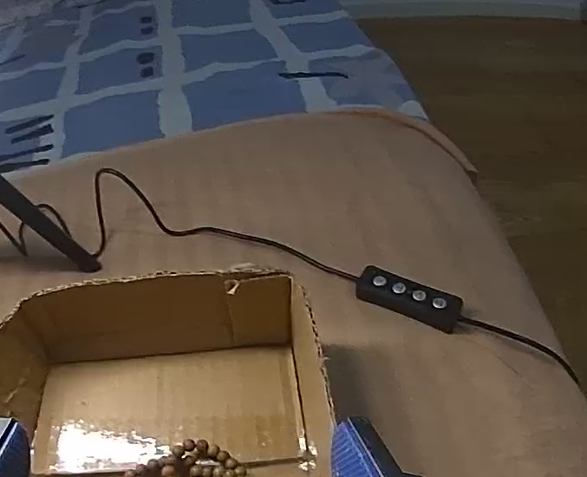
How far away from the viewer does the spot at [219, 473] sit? 0.243 m.
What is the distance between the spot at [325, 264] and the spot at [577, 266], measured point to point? 0.646 m.
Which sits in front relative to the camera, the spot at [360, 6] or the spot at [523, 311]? The spot at [523, 311].
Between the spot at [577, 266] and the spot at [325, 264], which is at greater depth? The spot at [577, 266].
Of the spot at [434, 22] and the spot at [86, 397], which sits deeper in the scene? The spot at [434, 22].
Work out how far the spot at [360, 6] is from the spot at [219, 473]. 1.553 m.
